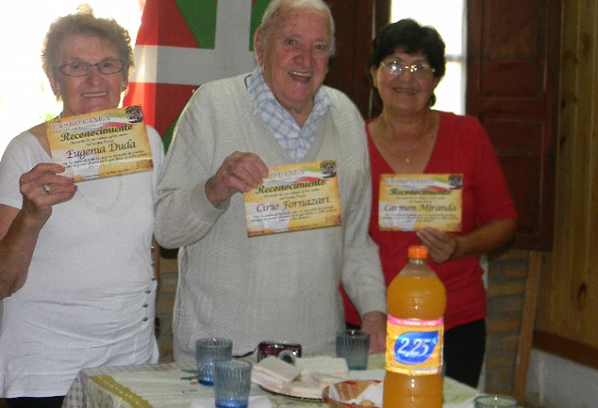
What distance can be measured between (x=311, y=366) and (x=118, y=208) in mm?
654

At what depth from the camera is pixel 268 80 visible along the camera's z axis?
2644mm

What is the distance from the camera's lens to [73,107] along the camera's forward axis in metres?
2.44

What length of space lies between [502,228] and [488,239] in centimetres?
8

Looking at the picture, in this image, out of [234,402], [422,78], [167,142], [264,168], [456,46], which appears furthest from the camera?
[456,46]

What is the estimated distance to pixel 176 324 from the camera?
2.60 metres

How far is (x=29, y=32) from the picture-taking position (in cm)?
468

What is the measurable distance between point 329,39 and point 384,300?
719 mm

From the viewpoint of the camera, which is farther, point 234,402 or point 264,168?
point 264,168

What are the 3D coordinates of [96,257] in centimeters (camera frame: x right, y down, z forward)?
(-49, 13, 239)

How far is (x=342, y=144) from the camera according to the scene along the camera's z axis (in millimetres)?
2681

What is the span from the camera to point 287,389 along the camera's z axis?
2104mm

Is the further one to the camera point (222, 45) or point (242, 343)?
point (222, 45)

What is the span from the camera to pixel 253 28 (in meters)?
4.68

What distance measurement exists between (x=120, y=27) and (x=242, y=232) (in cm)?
62

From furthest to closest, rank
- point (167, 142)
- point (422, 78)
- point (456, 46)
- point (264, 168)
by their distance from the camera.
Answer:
point (456, 46), point (167, 142), point (422, 78), point (264, 168)

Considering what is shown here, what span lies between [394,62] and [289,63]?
2.08ft

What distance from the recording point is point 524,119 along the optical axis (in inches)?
209

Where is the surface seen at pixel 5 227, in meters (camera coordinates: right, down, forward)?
(-0.71, 0.06, 2.37)

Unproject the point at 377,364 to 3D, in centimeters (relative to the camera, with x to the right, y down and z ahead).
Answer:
(20, 40, 244)

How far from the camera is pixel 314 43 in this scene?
8.51ft

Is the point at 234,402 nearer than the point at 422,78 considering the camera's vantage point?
Yes

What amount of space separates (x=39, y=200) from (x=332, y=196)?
27.7 inches
